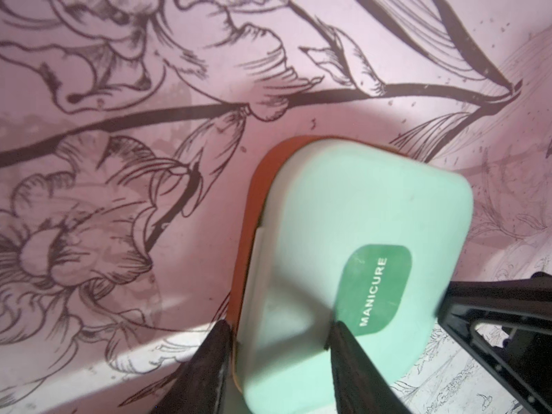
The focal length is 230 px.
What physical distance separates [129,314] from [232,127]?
76 mm

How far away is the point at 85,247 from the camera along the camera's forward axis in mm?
78

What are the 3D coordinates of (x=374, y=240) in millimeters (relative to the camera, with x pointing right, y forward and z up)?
(38, 89, -12)

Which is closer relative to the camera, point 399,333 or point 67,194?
point 67,194

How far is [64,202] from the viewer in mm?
73

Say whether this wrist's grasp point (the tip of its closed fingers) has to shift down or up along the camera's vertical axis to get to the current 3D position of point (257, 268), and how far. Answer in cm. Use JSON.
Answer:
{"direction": "up", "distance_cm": 3.0}

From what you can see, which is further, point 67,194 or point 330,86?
point 330,86

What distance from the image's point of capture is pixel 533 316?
0.347 feet

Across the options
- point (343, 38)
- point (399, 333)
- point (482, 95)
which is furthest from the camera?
point (482, 95)

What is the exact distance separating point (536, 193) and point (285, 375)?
25.5 cm

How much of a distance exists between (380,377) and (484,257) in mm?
187

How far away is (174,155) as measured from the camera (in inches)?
3.19

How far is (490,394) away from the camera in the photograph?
0.28 metres

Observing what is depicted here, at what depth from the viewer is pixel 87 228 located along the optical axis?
7.7 cm

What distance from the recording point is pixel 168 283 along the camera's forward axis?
92mm

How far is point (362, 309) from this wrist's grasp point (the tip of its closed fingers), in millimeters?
35

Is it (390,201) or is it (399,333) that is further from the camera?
(399,333)

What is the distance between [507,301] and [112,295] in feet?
0.58

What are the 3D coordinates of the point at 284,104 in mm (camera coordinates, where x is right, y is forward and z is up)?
(3, 91, 38)

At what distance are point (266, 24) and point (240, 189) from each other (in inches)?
2.22

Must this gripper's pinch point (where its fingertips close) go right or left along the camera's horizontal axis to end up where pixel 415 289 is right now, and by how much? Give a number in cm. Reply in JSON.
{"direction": "right", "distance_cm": 6.4}

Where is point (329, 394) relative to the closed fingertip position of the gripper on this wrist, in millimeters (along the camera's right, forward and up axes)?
(22, 7, -29)

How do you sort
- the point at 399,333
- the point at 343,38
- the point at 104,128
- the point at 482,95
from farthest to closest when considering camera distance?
the point at 482,95
the point at 399,333
the point at 343,38
the point at 104,128

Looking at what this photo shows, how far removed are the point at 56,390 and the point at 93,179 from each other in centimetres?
7.4

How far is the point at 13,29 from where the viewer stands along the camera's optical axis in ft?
0.20

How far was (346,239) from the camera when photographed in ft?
0.27

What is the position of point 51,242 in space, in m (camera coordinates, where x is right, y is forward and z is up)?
(-0.070, 0.074, -0.010)
